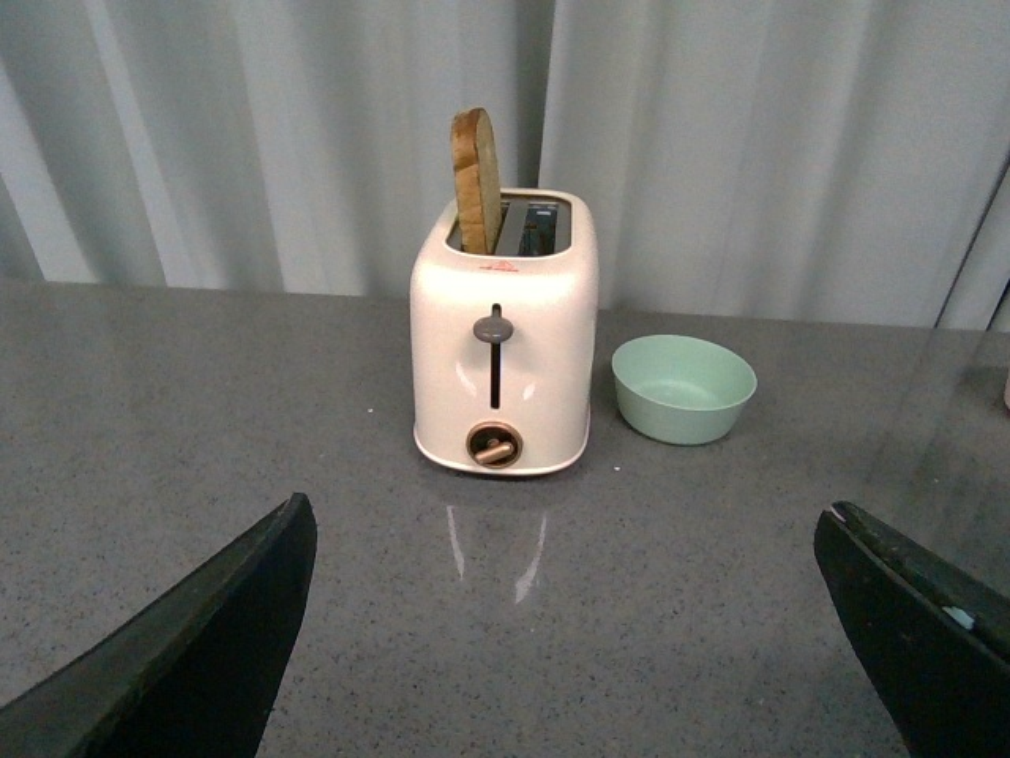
need width of the toaster
12.2 cm.
Length of the straight line joining the bread slice at (475, 161) and the toaster at (502, 322)?
12.1 cm.
